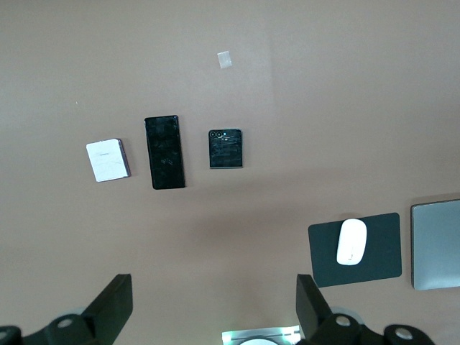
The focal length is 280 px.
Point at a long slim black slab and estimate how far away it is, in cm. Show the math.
Position in the image: (165, 152)
Opposite edges: (161, 116), (169, 188)
Apparent size = sqrt((169 - 161)^2 + (188 - 116)^2) = 72 px
Physical size ≈ 15.5 cm
Depth = focal length * physical size / apparent size = 280 * 15.5 / 72 = 60.3 cm
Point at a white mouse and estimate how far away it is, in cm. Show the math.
Position in the image: (353, 242)
Opposite edges: (348, 265), (356, 219)
Apparent size = sqrt((356 - 348)^2 + (265 - 219)^2) = 47 px
Physical size ≈ 10.9 cm
Depth = focal length * physical size / apparent size = 280 * 10.9 / 47 = 64.9 cm
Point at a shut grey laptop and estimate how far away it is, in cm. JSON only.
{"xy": [435, 244], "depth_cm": 63.1}
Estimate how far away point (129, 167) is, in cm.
61.9
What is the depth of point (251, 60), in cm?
56.3
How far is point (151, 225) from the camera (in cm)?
64.6
